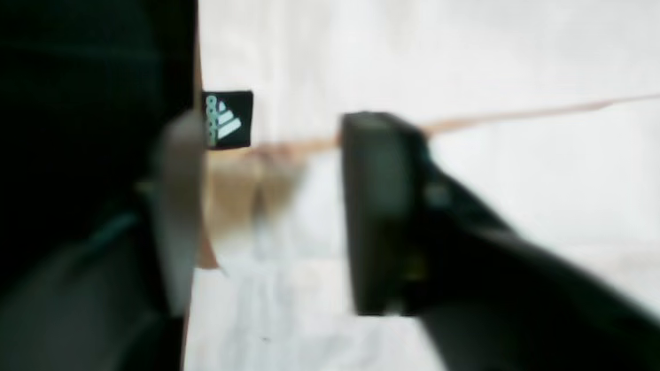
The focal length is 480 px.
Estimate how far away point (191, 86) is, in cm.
16.6
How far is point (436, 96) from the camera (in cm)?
15.9
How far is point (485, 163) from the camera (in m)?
0.156
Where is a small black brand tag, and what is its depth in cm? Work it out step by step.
Pixel: (226, 119)
Opposite edges: (228, 91), (229, 149)
Span in the image = √((229 - 228)² + (149 - 91)²) = 58 px
Real span ≈ 1.8 cm
Distance from the camera = focal length · real span / span in the image = 480 · 1.8 / 58 = 14.9 cm
